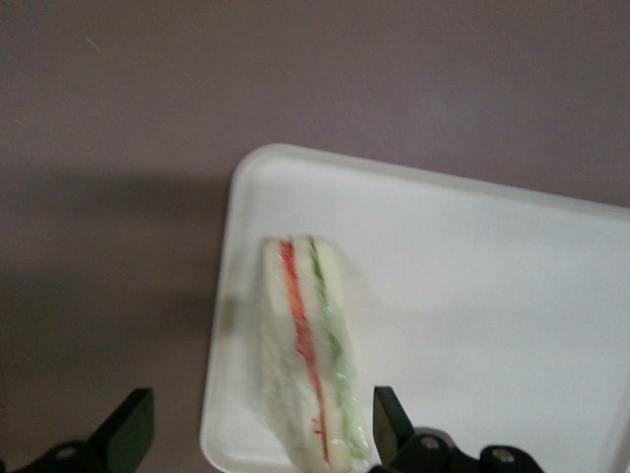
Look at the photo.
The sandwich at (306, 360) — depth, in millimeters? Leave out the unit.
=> 242
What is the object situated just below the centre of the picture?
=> It is a sandwich with red and green layers.
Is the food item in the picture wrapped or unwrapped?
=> It is wrapped in clear plastic.
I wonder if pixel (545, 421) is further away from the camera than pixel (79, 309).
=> yes
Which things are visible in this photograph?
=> A sandwich, a white tray, a brownish surface and two black gripper fingers are visible.
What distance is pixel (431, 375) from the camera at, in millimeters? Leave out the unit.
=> 317
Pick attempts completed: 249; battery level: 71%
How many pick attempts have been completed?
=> 249 pick attempts
